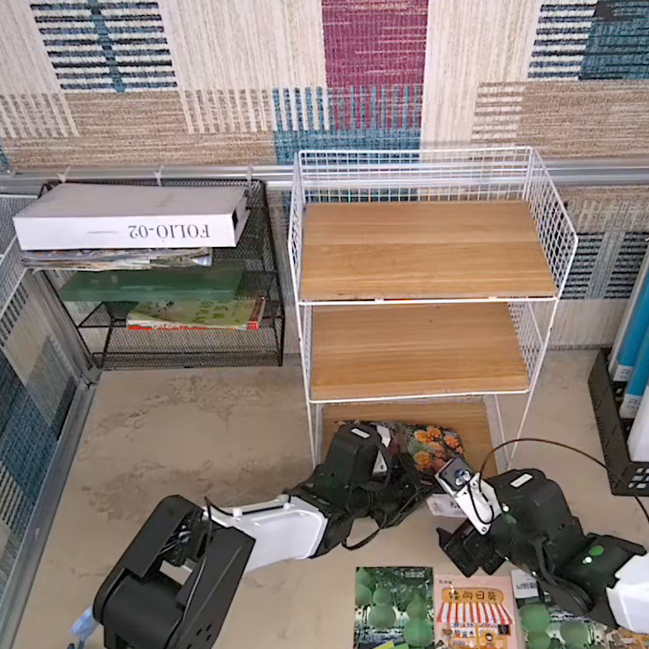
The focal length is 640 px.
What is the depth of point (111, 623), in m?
0.532
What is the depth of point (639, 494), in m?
1.012
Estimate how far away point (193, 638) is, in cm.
51.8
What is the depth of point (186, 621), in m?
0.513
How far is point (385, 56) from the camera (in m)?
0.841
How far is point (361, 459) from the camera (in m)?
0.783
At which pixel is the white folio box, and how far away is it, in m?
(147, 217), 0.807 m
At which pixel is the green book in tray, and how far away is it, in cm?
(219, 283), 103.3 cm
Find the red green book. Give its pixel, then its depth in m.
(225, 313), 1.028 m
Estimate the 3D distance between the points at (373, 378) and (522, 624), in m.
0.403
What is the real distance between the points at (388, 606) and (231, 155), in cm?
69.9
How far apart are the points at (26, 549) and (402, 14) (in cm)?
96.4
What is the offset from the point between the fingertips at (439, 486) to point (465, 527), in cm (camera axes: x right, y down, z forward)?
1.3, 3.2, -16.8
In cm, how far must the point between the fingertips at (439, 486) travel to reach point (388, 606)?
18.7
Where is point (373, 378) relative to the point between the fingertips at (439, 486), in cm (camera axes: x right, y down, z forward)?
-9.8, -15.5, -7.6
